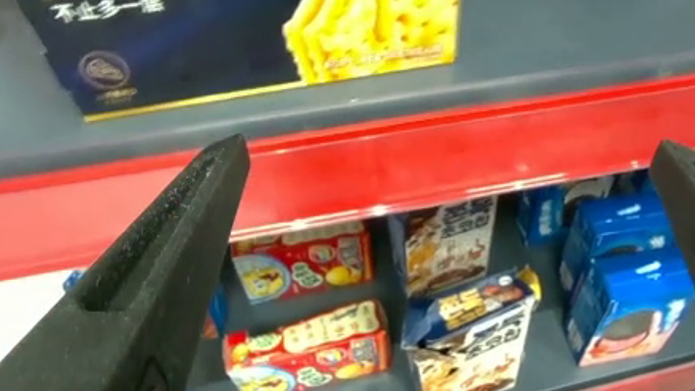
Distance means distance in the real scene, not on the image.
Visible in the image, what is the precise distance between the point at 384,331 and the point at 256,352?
4.62 inches

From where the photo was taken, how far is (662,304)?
458 mm

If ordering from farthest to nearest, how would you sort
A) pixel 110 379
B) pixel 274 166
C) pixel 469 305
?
pixel 469 305, pixel 274 166, pixel 110 379

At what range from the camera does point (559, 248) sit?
62.2cm

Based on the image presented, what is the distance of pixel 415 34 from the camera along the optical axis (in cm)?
21.3

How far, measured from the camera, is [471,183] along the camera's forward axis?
217 millimetres

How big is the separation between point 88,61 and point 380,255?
47.7cm

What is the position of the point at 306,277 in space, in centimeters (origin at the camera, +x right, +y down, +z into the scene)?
(-4.2, 9.1, 60.6)

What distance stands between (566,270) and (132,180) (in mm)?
499

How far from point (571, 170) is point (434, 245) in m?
0.328

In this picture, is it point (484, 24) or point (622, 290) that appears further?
point (622, 290)

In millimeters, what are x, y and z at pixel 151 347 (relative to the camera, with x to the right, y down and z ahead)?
(-29, 23, 85)

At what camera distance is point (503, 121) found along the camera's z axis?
208 mm

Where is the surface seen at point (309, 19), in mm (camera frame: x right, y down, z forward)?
(-13, -66, 201)

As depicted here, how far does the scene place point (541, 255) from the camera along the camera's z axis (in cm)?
61.5

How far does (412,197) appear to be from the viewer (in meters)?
0.218

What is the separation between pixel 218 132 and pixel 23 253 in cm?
8.5

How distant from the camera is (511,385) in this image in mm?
527

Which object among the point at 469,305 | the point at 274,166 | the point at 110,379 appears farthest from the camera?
the point at 469,305

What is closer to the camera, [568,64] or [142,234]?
[142,234]

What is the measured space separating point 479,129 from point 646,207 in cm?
38.9

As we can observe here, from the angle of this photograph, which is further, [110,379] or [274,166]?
[274,166]

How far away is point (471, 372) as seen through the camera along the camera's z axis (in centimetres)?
47.3
